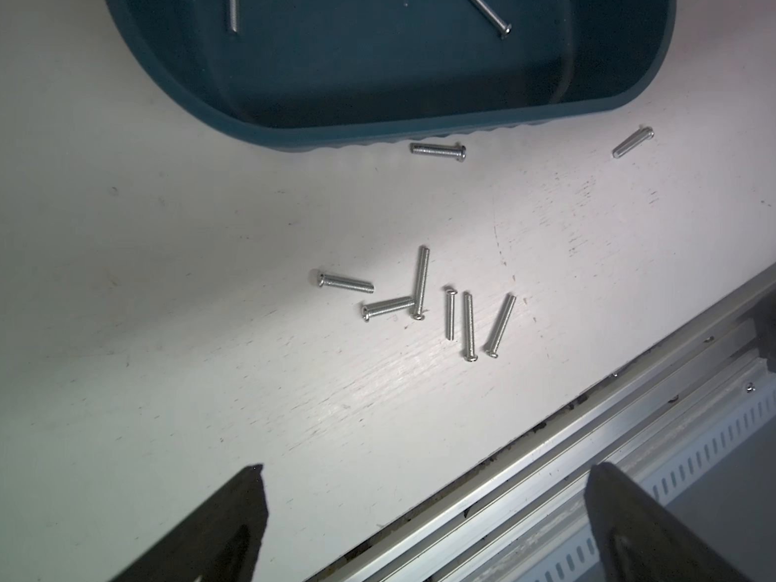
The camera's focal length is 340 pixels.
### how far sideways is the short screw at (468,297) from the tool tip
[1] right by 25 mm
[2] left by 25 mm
1

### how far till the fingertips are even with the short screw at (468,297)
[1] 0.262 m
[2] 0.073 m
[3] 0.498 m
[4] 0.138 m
4

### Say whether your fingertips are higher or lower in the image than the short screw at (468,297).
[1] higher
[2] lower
2

